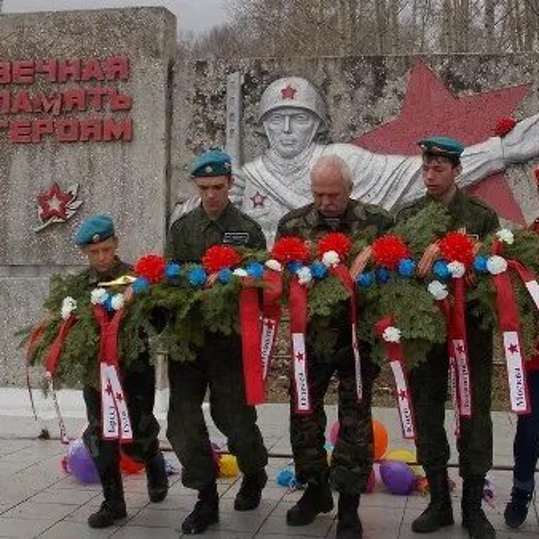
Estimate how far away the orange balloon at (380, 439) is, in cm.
537.5
